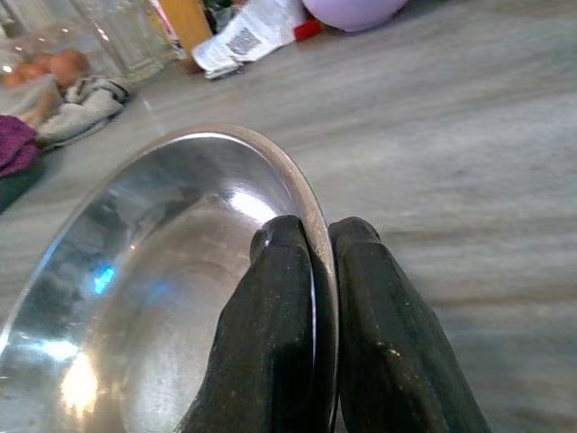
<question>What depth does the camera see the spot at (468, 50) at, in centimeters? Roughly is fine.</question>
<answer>27 centimeters.</answer>
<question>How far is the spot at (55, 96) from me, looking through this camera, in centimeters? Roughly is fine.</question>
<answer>About 50 centimeters.</answer>
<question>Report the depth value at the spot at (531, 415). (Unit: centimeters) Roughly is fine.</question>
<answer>Close to 10 centimeters.</answer>
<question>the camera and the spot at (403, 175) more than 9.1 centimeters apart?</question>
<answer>yes</answer>
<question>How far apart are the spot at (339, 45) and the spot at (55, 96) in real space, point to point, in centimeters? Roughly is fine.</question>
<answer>Looks like 39 centimeters.</answer>
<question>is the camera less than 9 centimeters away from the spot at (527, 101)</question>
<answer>no</answer>
